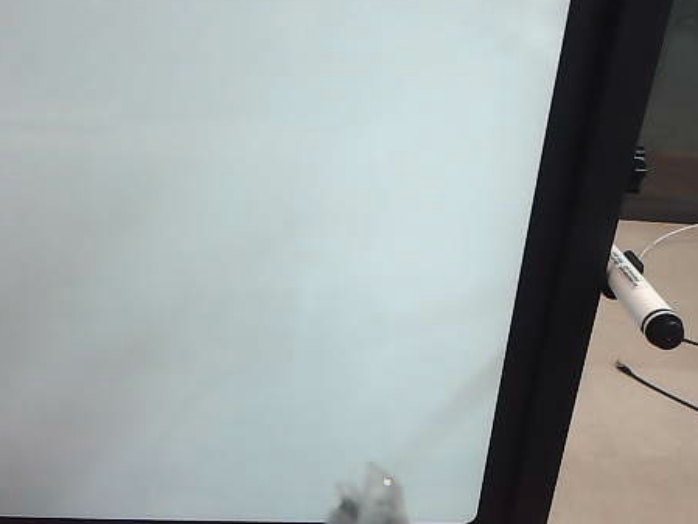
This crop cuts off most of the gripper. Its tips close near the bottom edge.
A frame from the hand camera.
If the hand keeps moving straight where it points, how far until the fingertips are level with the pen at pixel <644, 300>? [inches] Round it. 7 inches.
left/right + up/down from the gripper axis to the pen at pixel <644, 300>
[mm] Right by 94 millimeters / down by 93 millimeters.
